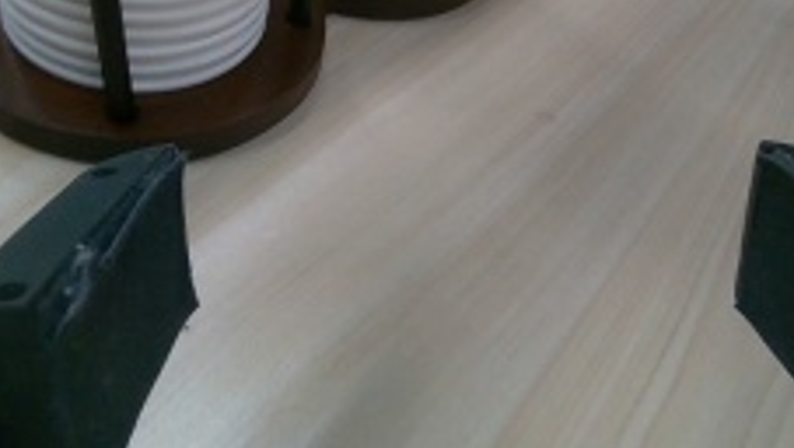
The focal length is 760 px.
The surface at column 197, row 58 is 2.1 cm above the table.
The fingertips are 7.1 cm off the table.
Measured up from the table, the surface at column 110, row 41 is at 3.7 cm.
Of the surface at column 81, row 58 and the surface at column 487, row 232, the surface at column 81, row 58 is higher.
